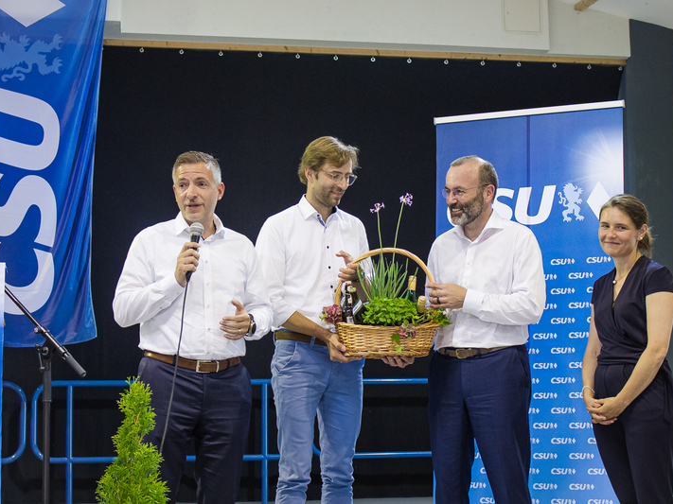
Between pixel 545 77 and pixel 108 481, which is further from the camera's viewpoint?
pixel 545 77

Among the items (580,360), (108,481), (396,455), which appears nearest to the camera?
(108,481)

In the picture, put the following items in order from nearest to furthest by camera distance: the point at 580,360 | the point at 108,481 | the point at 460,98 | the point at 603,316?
the point at 108,481, the point at 603,316, the point at 580,360, the point at 460,98

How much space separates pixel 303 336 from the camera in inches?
108

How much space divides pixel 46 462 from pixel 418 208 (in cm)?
319

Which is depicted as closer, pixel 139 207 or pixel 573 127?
pixel 573 127

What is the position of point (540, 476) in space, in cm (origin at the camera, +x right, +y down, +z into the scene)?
(119, 131, 346)

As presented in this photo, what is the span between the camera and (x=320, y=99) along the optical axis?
4840mm

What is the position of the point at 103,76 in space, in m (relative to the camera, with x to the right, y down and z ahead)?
(-1.82, -1.38, 4.67)

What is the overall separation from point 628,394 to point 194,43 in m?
3.95

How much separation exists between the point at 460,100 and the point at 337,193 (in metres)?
2.56

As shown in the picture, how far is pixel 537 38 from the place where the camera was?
16.0 ft

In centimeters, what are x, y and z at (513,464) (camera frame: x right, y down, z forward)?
(72, 87, 243)

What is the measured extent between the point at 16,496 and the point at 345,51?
4.20m

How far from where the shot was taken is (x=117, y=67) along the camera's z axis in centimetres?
467

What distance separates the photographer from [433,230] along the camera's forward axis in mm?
4895

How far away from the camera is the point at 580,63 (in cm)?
507

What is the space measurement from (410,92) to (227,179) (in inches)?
65.7

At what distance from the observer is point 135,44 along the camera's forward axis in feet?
15.3

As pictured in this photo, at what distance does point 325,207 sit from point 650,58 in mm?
3696

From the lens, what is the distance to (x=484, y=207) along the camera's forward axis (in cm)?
268

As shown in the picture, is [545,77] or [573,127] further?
[545,77]

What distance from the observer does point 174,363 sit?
2.51 meters
